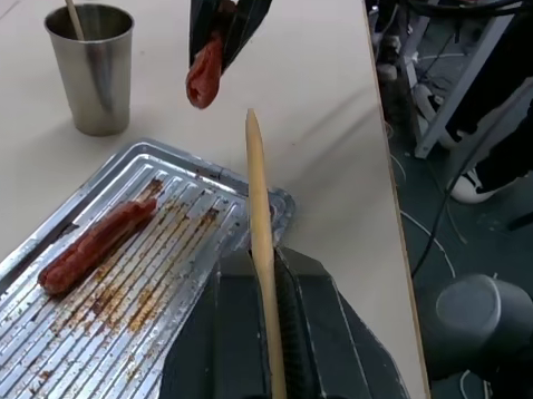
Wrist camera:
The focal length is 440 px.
With x increasing rightward, is the step dx from the image centre to the silver cup positive?
[1] no [2] yes
[1]
Which has less clearance from the photo's top edge, the silver cup or the sausage?
[1] the sausage [2] the silver cup
[2]
